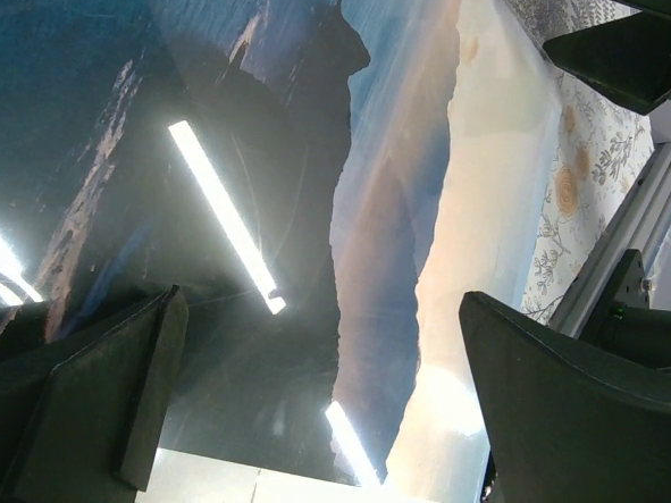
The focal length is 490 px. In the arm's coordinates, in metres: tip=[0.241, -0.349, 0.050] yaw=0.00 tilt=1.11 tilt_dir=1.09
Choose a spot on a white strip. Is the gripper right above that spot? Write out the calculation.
White strip: pixel (190, 148)
Spot straight below the gripper: (255, 291)
Error right in the image ≈ -0.027 m
Error up in the image ≈ 0.047 m
Image right, in the arm's axes = (cos(yaw), sin(yaw)) = (cos(0.00), sin(0.00)) = (1.000, 0.000)
Image up, in the arm's axes = (-sin(yaw), cos(yaw)) = (0.000, 1.000)
Move = error right · image right + error up · image up = -0.027 · (1.000, 0.000) + 0.047 · (0.000, 1.000) = (-0.027, 0.047) m
Goal = tip + move = (0.241, -0.349) + (-0.027, 0.047) = (0.214, -0.302) m
Length of the move = √((-0.027)² + 0.047²) = 0.054 m
Lined up (within 0.02 m)? 0.054 ≥ 0.02, so no
